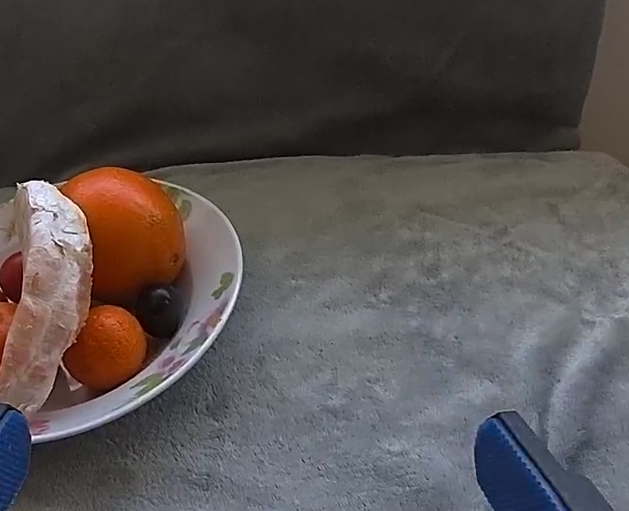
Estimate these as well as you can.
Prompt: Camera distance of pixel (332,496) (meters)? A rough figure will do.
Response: 0.18 meters

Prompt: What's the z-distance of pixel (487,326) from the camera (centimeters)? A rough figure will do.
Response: 25 centimeters

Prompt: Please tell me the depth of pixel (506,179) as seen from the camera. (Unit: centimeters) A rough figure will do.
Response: 34 centimeters

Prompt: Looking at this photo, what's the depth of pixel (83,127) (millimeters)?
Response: 362 millimeters

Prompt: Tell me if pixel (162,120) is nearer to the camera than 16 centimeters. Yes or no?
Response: no

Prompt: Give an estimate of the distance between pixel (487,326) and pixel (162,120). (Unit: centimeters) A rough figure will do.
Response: 26 centimeters

